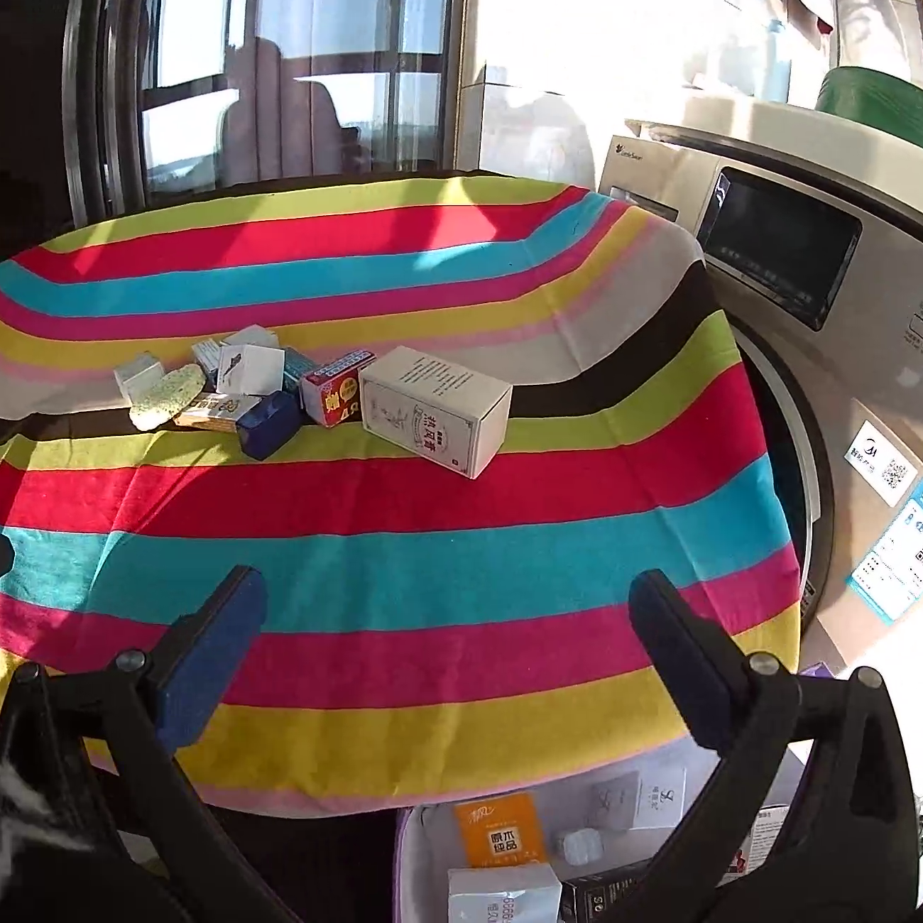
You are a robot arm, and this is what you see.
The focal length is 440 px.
> Should the camera swing right or left to carry the round green sponge away from the centre of the view?
right
> From the viewpoint of someone looking back toward the camera, is the round green sponge on their right or left?
right
